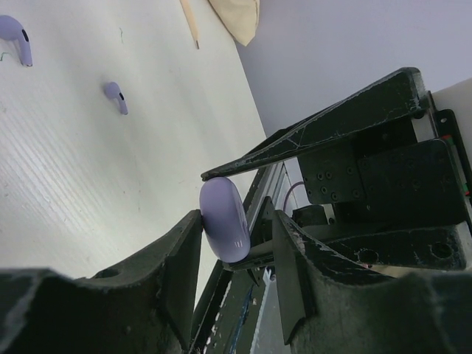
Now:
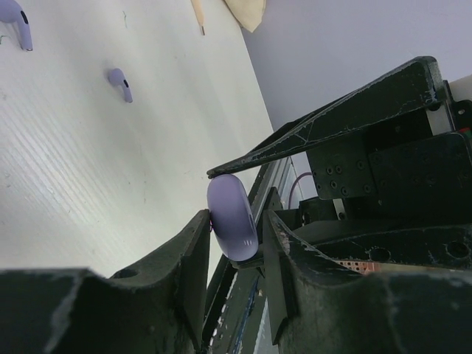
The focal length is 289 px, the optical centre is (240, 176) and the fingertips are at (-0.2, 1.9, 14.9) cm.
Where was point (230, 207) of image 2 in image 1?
[222, 208]
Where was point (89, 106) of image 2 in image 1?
[86, 118]
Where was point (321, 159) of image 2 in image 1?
[312, 165]
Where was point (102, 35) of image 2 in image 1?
[99, 50]
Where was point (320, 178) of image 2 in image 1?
[311, 183]
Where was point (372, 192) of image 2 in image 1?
[360, 197]
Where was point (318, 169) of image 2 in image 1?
[309, 175]
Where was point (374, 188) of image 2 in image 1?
[363, 193]
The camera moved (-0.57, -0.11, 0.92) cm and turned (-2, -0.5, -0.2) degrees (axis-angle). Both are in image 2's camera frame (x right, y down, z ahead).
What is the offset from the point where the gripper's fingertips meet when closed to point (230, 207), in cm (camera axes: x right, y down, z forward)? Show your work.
Match in image 1: (222, 208)
Lens distortion: small
Without the rotation = (222, 208) rotated by (2, 0.5, 0.2) degrees = (224, 198)
Disparity in y = 198 − 207 = -9 px, too small to triangulate
Estimated depth ≈ 14.1 cm
Right of the camera = (x − centre x) × depth ÷ focal length = (230 − 240) × 14.1 ÷ 289 = -0.5 cm
Down from the camera = (y − centre y) × depth ÷ focal length = (207 − 176) × 14.1 ÷ 289 = 1.5 cm
Offset = (right, down, depth) − fingertips = (-0.5, 1.5, 14.1) − (-0.2, 1.9, 14.9) = (-0.3, -0.4, -0.8) cm
Between the fingers? yes
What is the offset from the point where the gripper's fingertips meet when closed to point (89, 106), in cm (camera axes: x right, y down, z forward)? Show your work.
Match in image 1: (86, 118)
Lens distortion: small
Without the rotation = (86, 118) rotated by (2, 0.5, 0.2) degrees = (88, 107)
Disparity in x = 88 − 89 = -1 px, too small to triangulate
Estimated depth ≈ 24.0 cm
Right of the camera ≈ -12.7 cm
Down from the camera ≈ -5.9 cm
Offset = (right, down, depth) − fingertips = (-12.7, -5.9, 24.0) − (-0.2, 1.9, 14.9) = (-12.5, -7.8, 9.1) cm
Between the fingers? no
